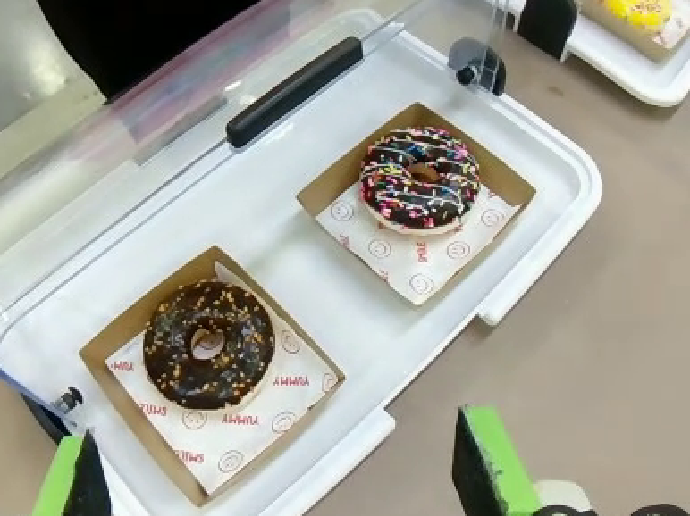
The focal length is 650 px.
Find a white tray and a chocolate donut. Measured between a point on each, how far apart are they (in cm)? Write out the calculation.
White tray: pixel (222, 197), depth ≈ 53.1 cm
Chocolate donut: pixel (218, 381), depth ≈ 42.5 cm
Difference across the image ≈ 12.9 cm
Depth difference = 53.1 - 42.5 = 10.6 cm
Distance = √(difference across the image² + depth difference²) = √(12.9² + 10.6²) = 16.7 cm
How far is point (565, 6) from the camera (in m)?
0.537
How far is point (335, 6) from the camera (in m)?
0.371
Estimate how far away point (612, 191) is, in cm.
50.6
